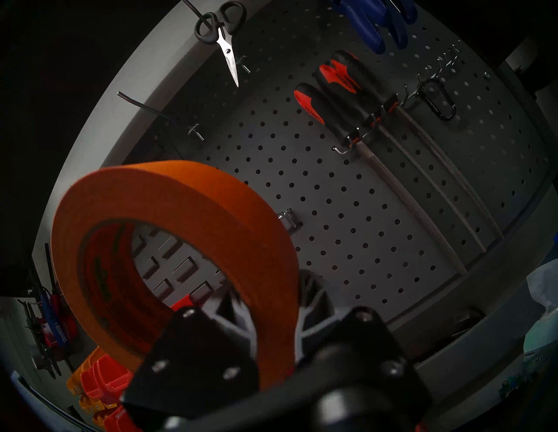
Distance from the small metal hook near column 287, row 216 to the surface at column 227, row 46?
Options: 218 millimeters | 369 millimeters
218 millimeters
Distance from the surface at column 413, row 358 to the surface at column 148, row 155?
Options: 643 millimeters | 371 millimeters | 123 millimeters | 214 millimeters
643 millimeters
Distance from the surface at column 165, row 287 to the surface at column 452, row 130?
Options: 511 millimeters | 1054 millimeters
511 millimeters
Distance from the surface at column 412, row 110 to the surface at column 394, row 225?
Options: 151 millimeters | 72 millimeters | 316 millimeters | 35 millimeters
151 millimeters
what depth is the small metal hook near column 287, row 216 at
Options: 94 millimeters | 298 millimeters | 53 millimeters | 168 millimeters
298 millimeters
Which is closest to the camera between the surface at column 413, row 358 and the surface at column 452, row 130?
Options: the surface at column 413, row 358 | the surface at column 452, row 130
the surface at column 452, row 130
